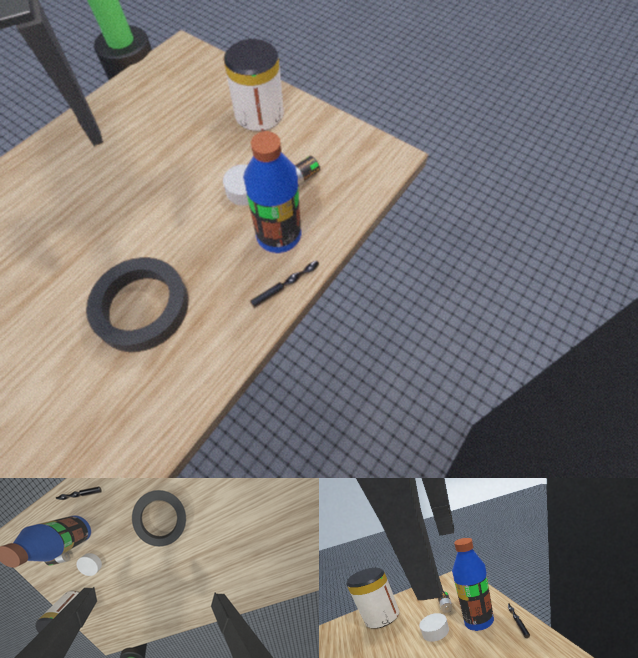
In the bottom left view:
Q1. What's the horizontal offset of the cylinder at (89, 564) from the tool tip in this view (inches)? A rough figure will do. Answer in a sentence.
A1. The lateral offset of the cylinder at (89, 564) from the gripper fingertips is 7 inches to the left.

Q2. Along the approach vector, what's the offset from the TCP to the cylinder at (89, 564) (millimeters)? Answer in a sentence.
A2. The approach depth from the fingertips to the cylinder at (89, 564) is about 212 millimeters.

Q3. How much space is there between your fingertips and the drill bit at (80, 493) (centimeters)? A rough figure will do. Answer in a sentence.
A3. Right now, the drill bit at (80, 493) is 29 centimeters from the gripper tips.

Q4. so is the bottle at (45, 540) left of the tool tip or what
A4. yes

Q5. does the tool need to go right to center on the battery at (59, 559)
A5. no

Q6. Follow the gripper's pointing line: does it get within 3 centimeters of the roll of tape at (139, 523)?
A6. no

